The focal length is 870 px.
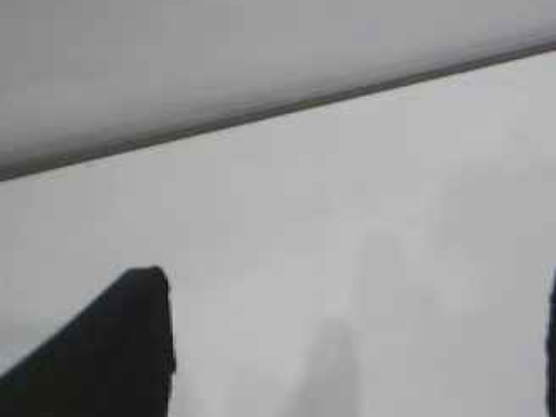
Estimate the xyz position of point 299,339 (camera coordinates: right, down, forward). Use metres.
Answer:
(0.006, 0.038, 0.261)

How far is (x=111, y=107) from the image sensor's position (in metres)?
0.290

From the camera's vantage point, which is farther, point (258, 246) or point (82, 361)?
point (258, 246)

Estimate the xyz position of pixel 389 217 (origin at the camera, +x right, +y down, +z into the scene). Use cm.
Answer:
(3.5, 0.3, 27.5)

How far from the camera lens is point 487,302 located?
26.9 centimetres

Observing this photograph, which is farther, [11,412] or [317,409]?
[317,409]

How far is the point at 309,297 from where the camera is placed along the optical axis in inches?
10.44

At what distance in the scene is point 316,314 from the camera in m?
0.264

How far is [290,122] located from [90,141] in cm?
7.0

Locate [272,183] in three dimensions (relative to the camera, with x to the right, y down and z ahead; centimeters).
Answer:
(-0.2, -0.8, 27.5)

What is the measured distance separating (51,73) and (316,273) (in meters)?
0.099

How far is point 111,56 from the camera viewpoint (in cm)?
26.8

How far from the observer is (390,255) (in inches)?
10.68

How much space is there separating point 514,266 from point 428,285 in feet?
0.096

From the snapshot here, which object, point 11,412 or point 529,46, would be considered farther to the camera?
point 529,46

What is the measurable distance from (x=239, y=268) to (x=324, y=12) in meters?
0.086

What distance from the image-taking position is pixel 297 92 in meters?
0.310

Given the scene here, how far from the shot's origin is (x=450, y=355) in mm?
263

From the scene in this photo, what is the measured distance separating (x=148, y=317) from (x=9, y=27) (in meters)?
0.159

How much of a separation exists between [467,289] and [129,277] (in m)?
0.171

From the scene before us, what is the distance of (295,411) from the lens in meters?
0.255
